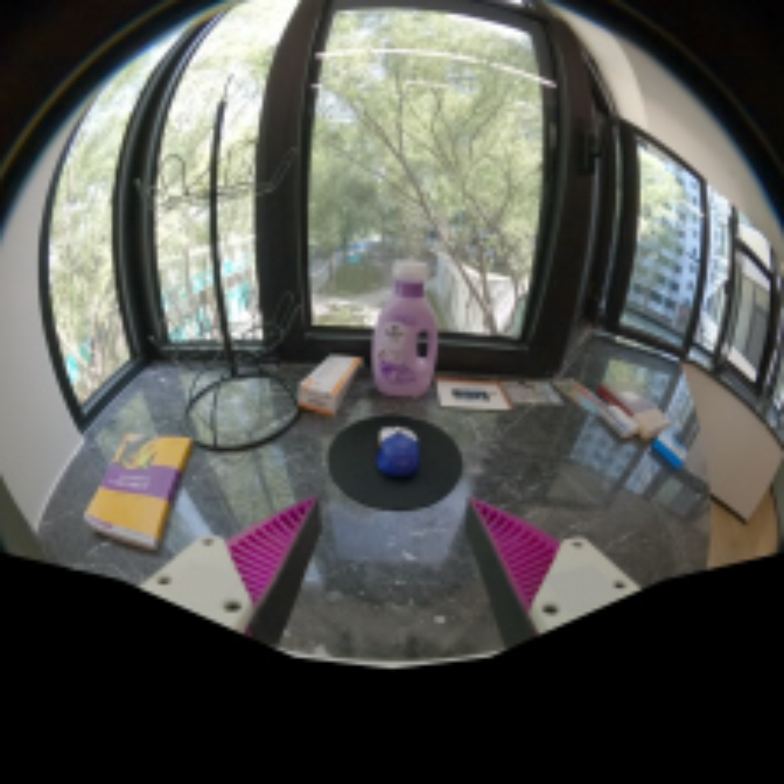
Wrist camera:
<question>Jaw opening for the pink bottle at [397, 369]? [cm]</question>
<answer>Roughly 11.5 cm.</answer>
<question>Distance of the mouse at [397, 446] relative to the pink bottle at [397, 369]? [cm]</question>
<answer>About 20.6 cm.</answer>
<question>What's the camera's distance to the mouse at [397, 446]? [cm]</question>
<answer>Around 44.1 cm.</answer>
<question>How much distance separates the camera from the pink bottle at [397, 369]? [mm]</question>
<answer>Close to 605 mm.</answer>
